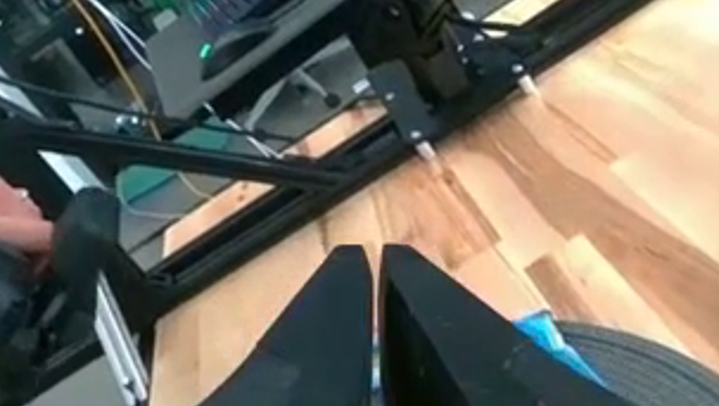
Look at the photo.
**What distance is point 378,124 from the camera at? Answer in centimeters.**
about 76.9 centimeters

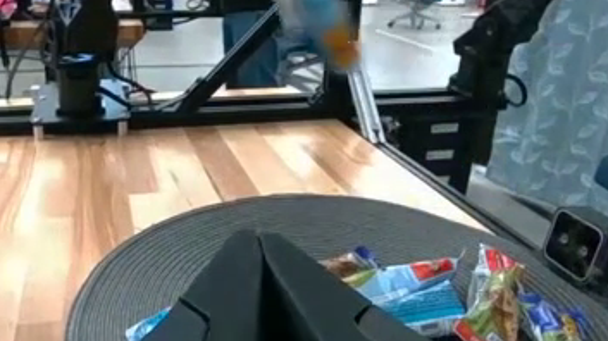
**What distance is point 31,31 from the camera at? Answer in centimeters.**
about 167.1 centimeters

